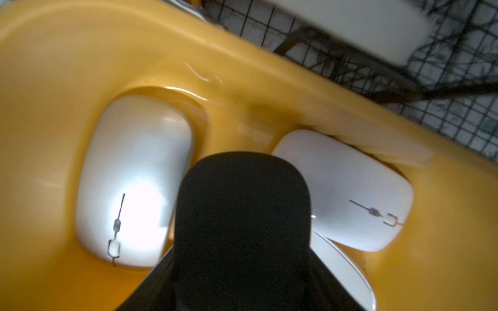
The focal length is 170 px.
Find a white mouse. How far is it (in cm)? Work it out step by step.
Pixel: (350, 188)
Opposite edges: (315, 231), (358, 150)
Size in pixels = √((358 - 315)² + (231 - 150)²) = 92 px
True size ≈ 5.6 cm
Depth = focal length × true size / size in pixels = 170 × 5.6 / 92 = 10.3 cm
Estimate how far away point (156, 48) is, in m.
0.074
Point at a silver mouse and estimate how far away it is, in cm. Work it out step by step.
Pixel: (135, 175)
Opposite edges: (107, 260), (155, 99)
Size in pixels = √((155 - 107)² + (260 - 99)²) = 168 px
True size ≈ 9.7 cm
Depth = focal length × true size / size in pixels = 170 × 9.7 / 168 = 9.8 cm
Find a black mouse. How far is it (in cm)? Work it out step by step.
Pixel: (242, 210)
Opposite edges: (174, 231), (310, 231)
Size in pixels = 310 - 174 = 136 px
True size ≈ 5.4 cm
Depth = focal length × true size / size in pixels = 170 × 5.4 / 136 = 6.8 cm
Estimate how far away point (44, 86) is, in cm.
6.7
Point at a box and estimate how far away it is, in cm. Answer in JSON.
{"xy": [54, 80], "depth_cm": 6.8}
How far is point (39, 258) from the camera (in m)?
0.093
